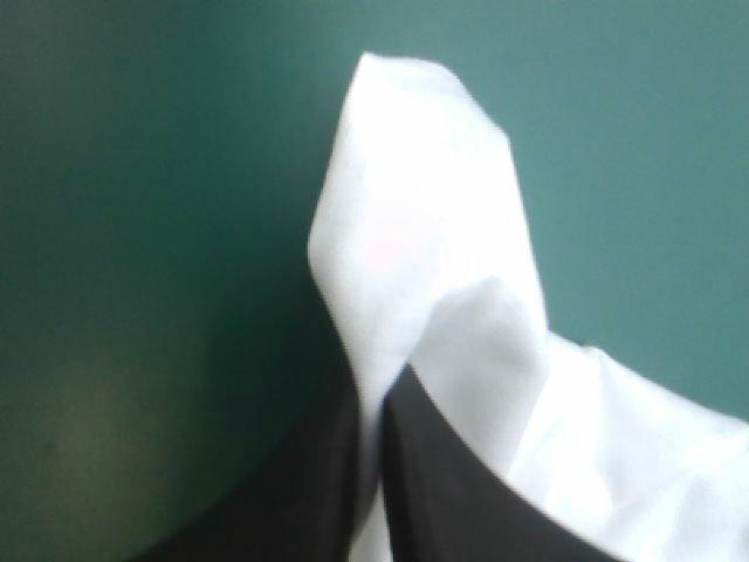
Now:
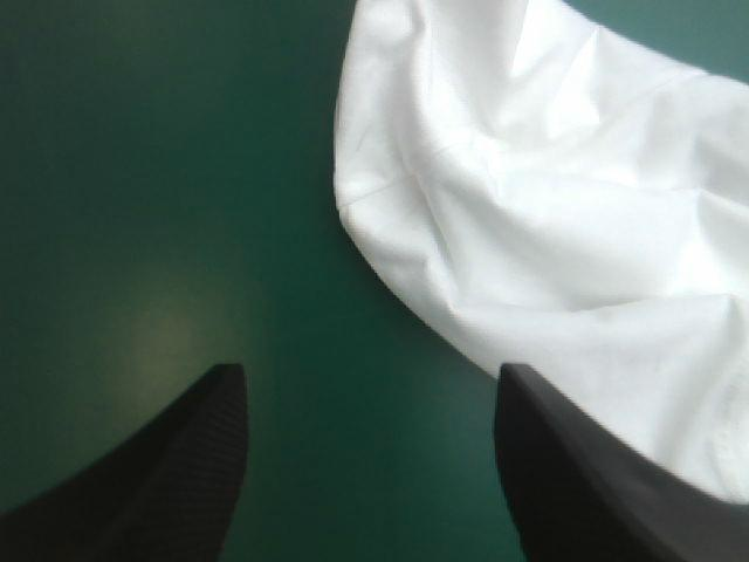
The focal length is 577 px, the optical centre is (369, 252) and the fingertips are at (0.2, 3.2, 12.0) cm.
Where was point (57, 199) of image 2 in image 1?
out of view
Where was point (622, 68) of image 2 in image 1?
[641, 429]
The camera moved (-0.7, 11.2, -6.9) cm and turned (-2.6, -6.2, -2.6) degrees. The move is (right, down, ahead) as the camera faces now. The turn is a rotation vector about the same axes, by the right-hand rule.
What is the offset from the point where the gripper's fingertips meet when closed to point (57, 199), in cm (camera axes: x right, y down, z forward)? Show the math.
In image 1: out of view, so can't triangulate
Estimated depth ≈ 24.2 cm
Right of the camera ≈ -12.9 cm
Down from the camera ≈ -2.2 cm
From the fingertips = (right, down, depth) - fingertips = (-12.9, -2.2, 24.2) - (0.2, 3.2, 12.0) = (-13.1, -5.4, 12.2) cm
If I closed now, would that point be between the fingertips? no
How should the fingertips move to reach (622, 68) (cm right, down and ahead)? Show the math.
In image 1: (641, 429)
Lens distortion: small
With the camera's turn undone = (641, 429) rotated by (2.6, 6.2, 2.6) degrees = (709, 424)
Disparity in y = 424 - 68 = 356 px
Pixels from centre = 424 - 252 = 172 px
Depth = (focal length × move down - pixels from centre × move ahead) / disparity = (577 × 11.2 - 172 × (-6.9)) / 356 = (6462.4 - (-1186.8)) / 356 = 7649.2 / 356 = 21.5 cm
Right of the camera = (x - centre x) × depth / focal length = (622 - 369) × 21.5 / 577 = 9.4 cm
Down from the camera = (y - centre y) × depth / focal length = (68 - 252) × 21.5 / 577 = -6.9 cm
From the fingertips = (right, down, depth) - fingertips = (9.4, -6.9, 21.5) - (0.2, 3.2, 12.0) = (9.2, -10.1, 9.5) cm
If I closed now, would that point be between the fingertips? no
